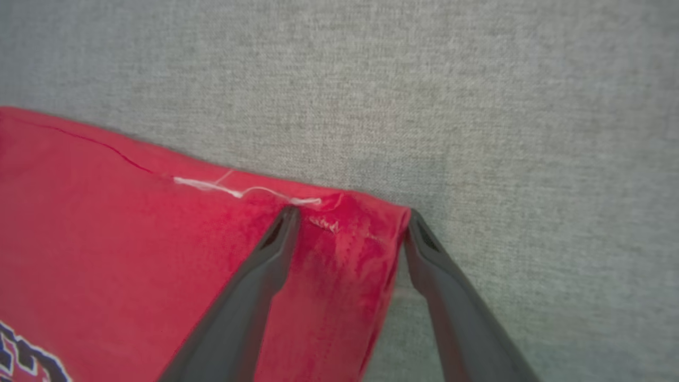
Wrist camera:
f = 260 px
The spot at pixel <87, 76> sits 11.6 centimeters from the camera.
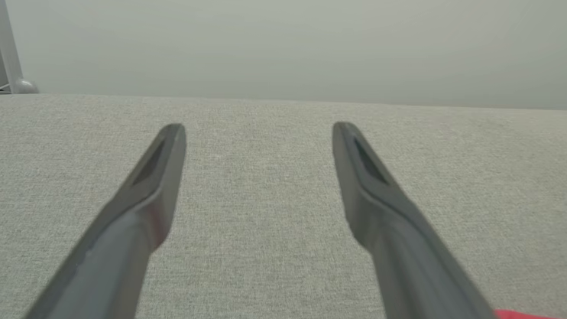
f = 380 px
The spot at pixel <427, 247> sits 7.4 centimeters from the camera.
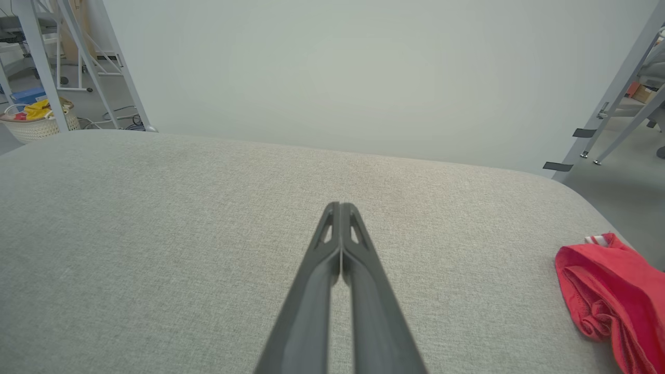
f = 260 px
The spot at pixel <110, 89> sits 196.7 centimeters from the camera.
